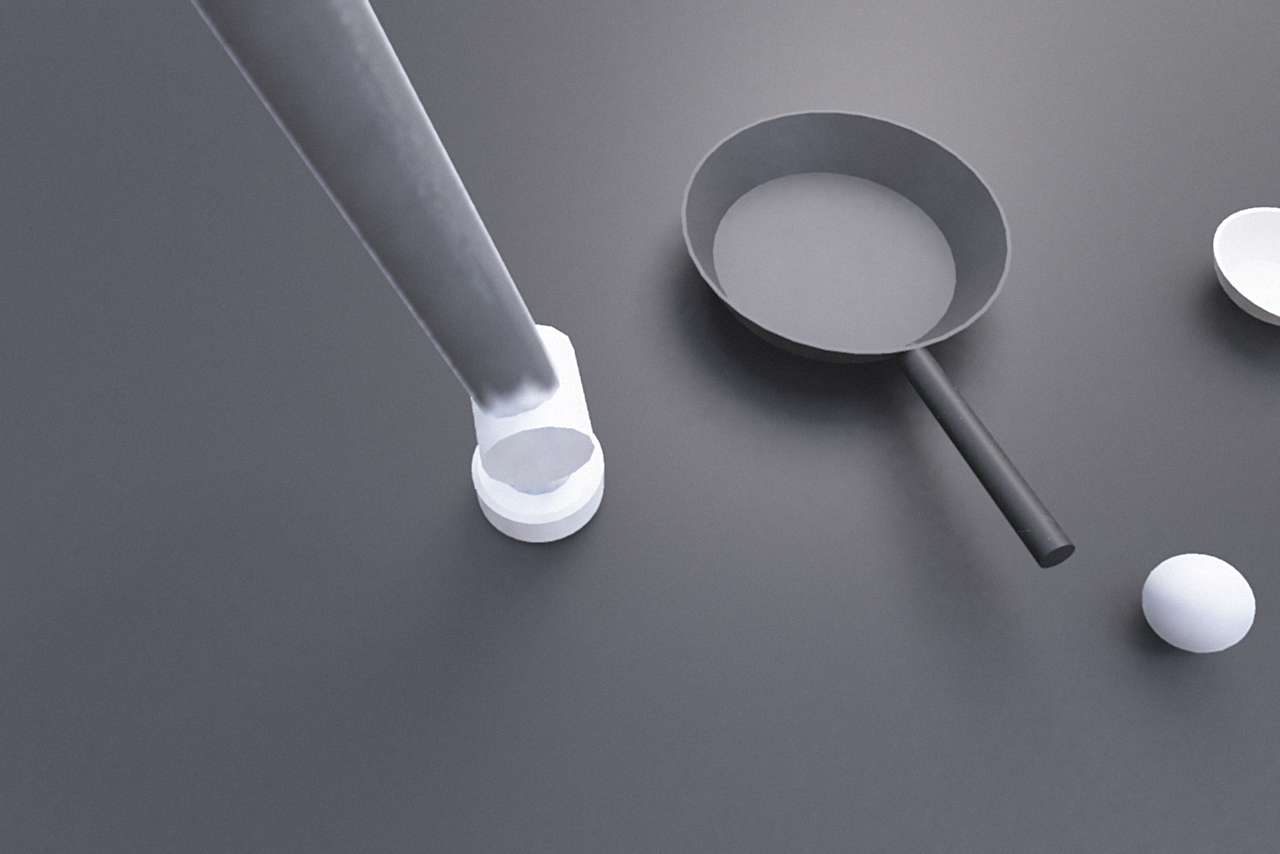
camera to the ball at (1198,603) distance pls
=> 51.8 cm
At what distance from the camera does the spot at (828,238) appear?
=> 71.8 cm
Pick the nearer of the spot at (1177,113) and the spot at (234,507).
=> the spot at (234,507)
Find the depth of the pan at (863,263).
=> 70.6 cm
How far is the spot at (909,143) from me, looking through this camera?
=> 72.9 cm
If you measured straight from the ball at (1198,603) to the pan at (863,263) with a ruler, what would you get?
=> 32.6 cm
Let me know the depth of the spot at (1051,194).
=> 75.5 cm
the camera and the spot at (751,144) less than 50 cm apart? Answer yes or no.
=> no
